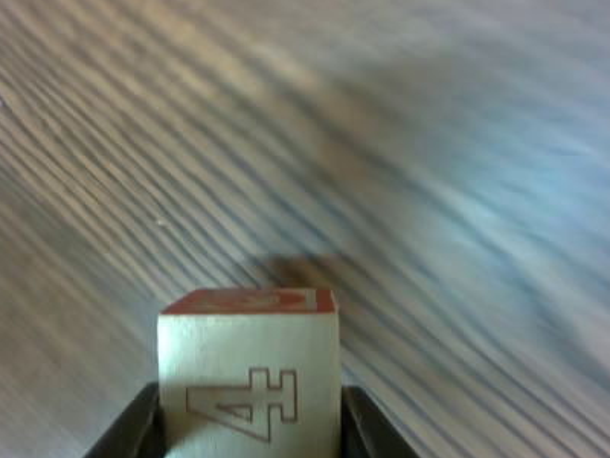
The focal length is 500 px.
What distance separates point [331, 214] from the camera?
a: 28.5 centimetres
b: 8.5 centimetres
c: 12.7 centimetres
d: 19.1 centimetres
c: 12.7 centimetres
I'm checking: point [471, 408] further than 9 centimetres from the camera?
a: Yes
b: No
a: Yes
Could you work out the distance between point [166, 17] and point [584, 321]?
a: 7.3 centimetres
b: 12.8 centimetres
b: 12.8 centimetres
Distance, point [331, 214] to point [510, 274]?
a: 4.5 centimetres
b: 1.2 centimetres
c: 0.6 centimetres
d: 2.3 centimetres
a: 4.5 centimetres
